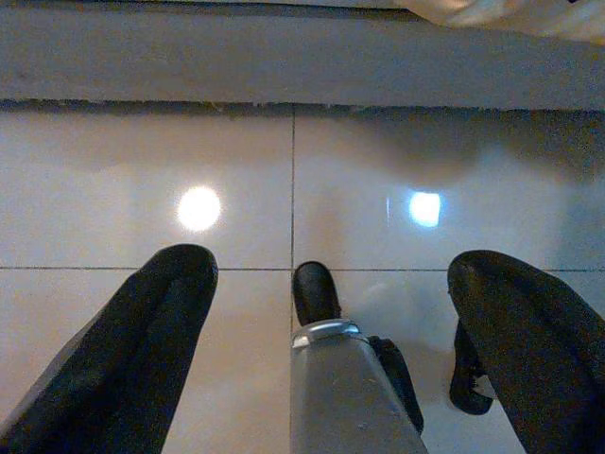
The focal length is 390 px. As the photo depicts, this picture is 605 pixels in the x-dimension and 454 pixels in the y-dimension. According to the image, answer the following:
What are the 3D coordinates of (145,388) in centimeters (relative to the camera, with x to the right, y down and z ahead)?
(-2.7, 2.7, 6.4)

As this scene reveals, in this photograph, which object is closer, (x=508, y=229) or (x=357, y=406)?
(x=357, y=406)

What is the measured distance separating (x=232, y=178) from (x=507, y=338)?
1.859ft

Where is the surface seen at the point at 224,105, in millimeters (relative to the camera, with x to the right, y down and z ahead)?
(-131, -195, 612)

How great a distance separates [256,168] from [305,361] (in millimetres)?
409

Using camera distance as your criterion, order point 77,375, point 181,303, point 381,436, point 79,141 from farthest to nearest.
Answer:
point 79,141, point 381,436, point 181,303, point 77,375

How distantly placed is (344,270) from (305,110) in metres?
0.266

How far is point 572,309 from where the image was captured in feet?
0.229

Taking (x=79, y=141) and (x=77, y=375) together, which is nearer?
(x=77, y=375)

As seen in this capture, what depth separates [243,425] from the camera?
0.620 metres

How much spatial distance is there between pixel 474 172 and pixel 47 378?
657 millimetres

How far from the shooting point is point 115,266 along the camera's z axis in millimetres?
612

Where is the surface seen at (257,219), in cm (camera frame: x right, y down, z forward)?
(-7.8, -1.2, 61.3)

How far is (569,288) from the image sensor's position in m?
0.076

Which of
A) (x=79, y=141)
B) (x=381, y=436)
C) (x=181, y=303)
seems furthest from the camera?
(x=79, y=141)

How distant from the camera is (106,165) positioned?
60.9 centimetres

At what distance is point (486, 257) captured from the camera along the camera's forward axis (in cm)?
9.3

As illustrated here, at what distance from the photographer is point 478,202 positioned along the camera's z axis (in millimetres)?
623

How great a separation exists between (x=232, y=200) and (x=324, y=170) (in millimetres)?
156

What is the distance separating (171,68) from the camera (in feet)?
1.458

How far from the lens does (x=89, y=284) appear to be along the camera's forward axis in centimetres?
61.0

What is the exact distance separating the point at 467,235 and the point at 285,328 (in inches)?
13.07
